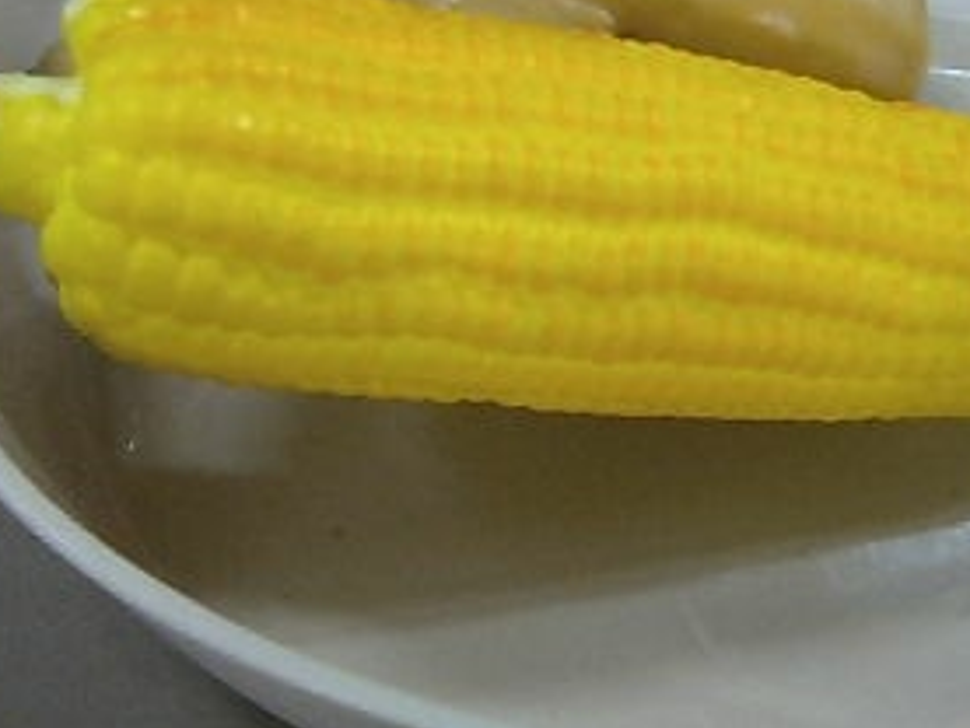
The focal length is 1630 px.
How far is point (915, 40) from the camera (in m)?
0.242
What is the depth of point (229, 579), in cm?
22.7
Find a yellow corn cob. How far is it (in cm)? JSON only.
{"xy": [292, 183], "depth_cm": 18.2}
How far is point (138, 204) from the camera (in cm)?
17.8
